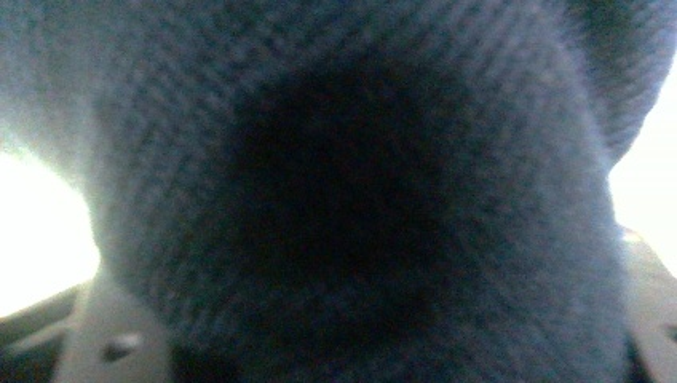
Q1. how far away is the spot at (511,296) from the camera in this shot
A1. It's about 0.049 m away.

